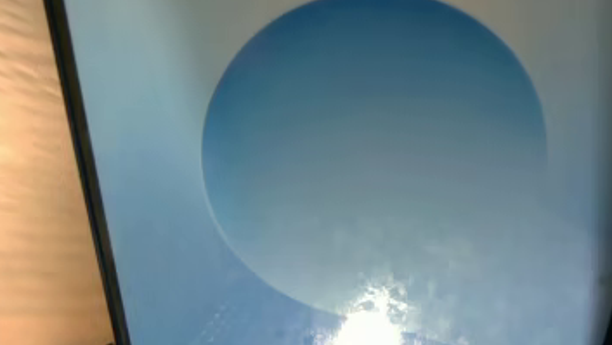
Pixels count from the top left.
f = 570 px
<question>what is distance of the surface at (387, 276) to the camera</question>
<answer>0.083 m.</answer>
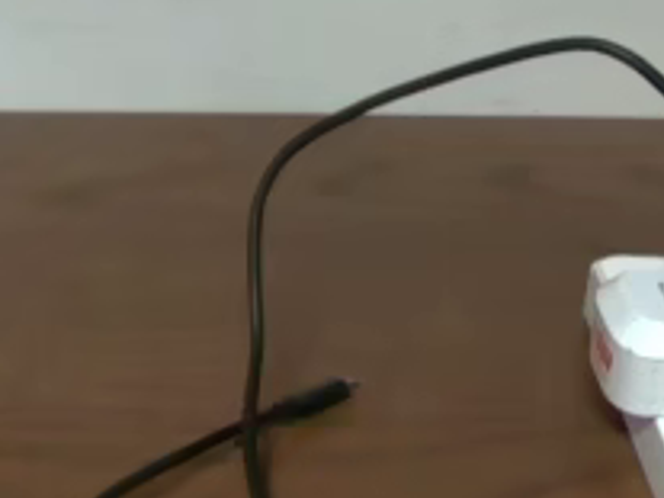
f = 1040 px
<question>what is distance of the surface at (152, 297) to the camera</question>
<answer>0.450 m.</answer>
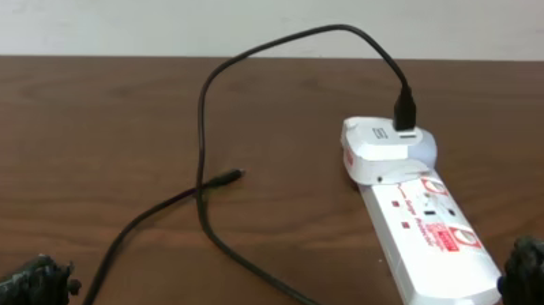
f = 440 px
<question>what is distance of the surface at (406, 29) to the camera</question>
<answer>0.587 m.</answer>
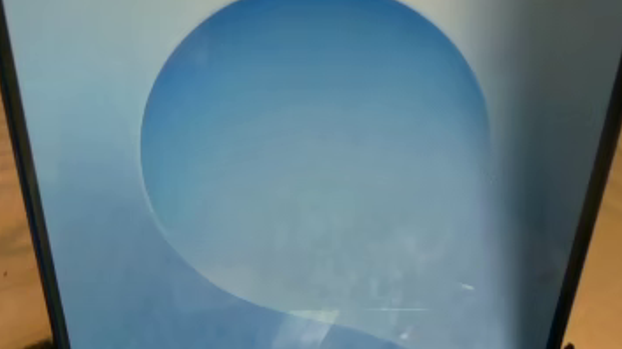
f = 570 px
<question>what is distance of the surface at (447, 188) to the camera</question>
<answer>0.076 m.</answer>
